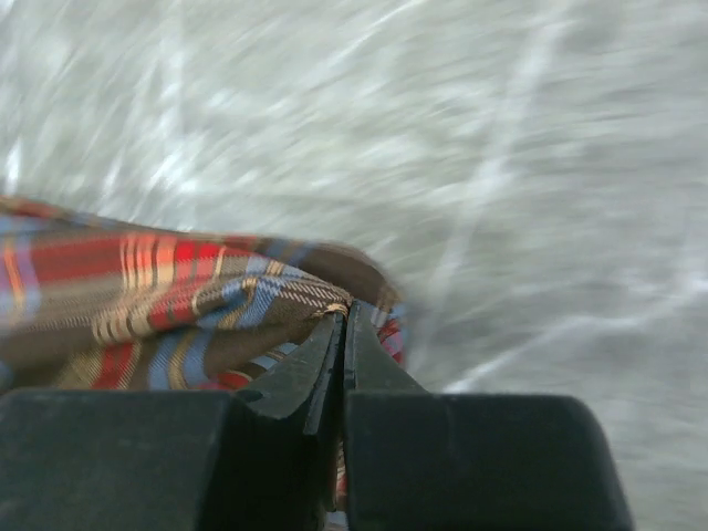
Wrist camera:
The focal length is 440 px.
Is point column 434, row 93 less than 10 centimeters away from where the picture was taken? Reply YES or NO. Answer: NO
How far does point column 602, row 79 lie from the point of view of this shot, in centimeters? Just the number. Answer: 23.1
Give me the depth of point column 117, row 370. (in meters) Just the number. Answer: 0.234
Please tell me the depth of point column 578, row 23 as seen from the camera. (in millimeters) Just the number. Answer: 232
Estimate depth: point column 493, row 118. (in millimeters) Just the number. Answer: 234
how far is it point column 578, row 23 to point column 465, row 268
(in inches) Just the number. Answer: 5.7
